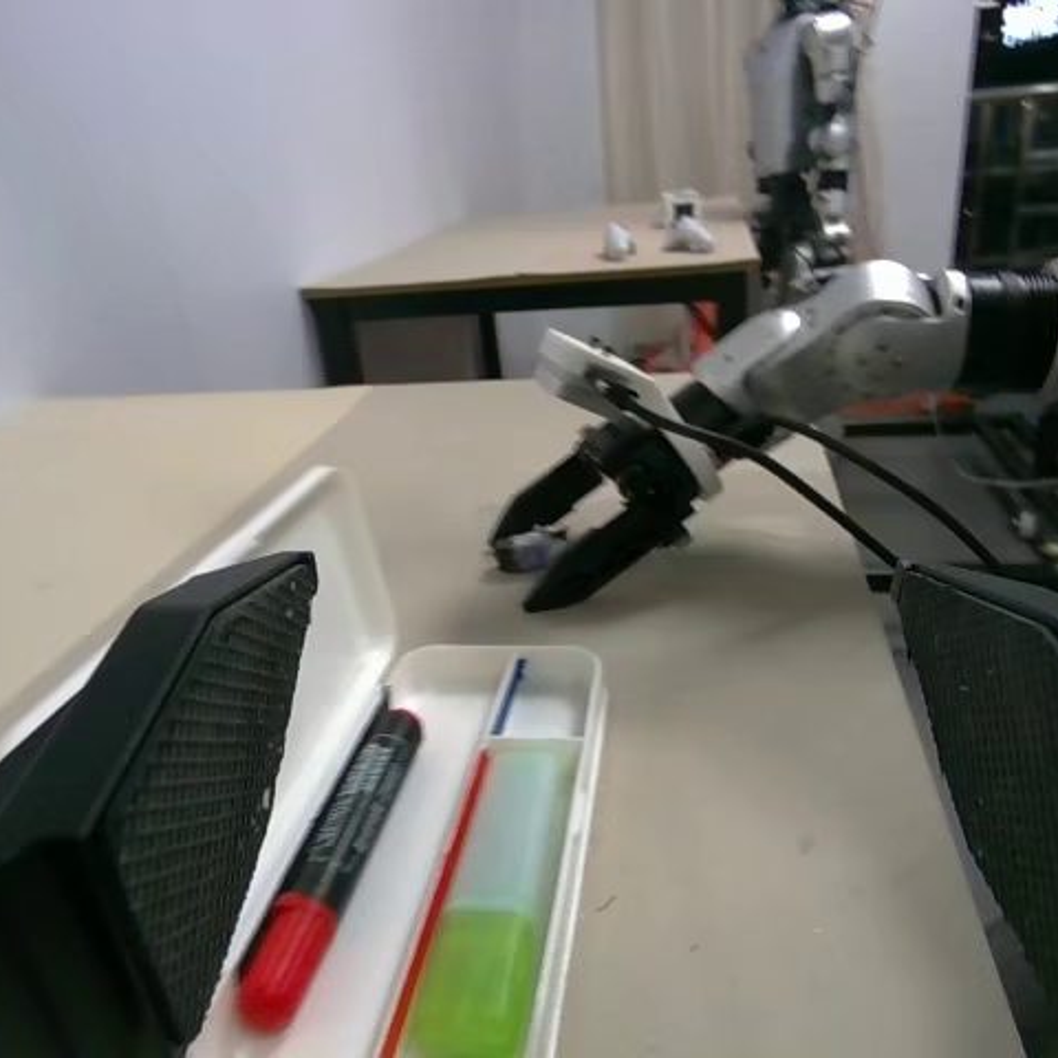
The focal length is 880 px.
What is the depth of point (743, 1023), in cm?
21.9
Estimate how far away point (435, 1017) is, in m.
0.224
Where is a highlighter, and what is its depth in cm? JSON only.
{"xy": [483, 924], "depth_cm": 25.0}
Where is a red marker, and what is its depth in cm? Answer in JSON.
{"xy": [329, 873], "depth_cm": 26.1}
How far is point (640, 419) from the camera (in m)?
0.399
